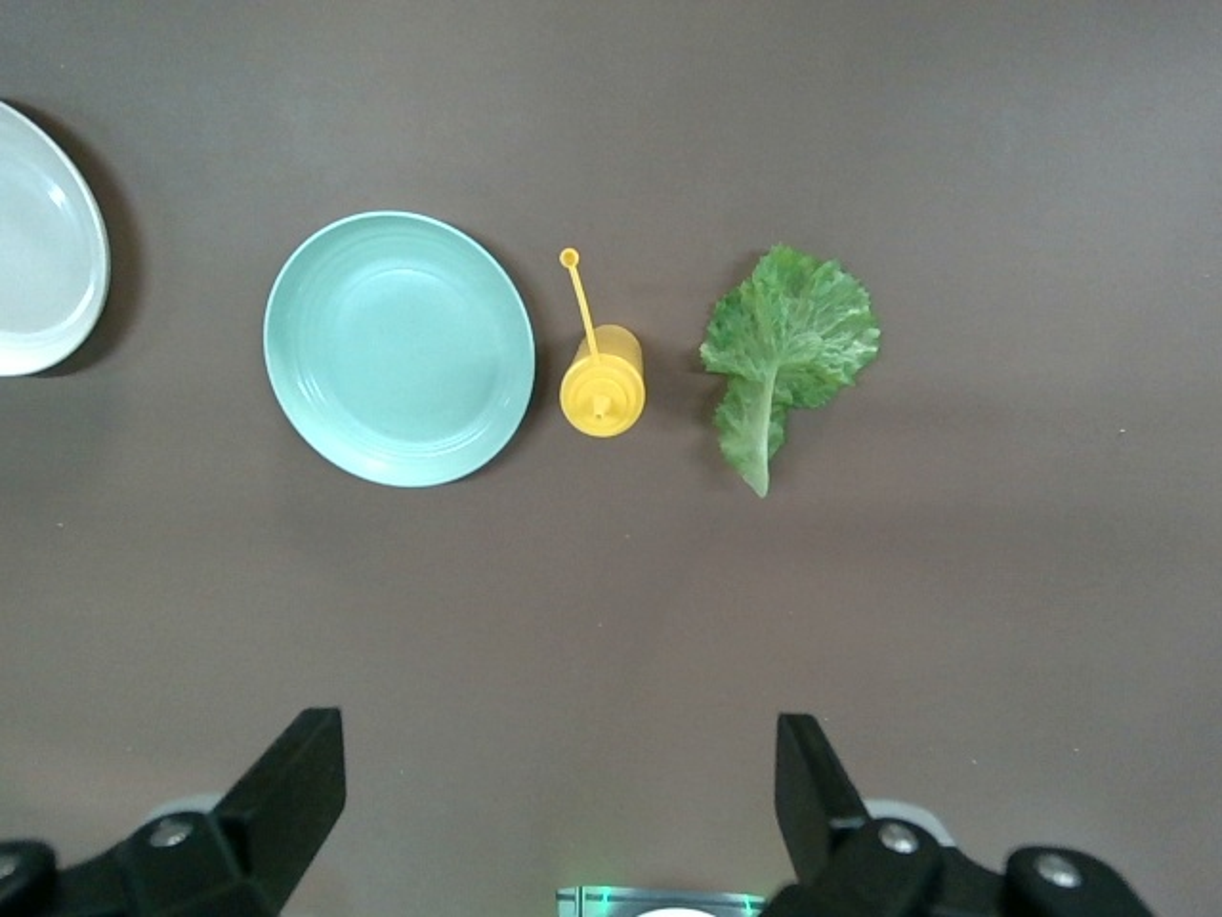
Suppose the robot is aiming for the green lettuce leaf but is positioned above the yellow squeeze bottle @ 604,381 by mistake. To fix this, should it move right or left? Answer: Right
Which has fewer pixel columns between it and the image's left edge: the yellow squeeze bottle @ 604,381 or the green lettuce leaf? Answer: The yellow squeeze bottle
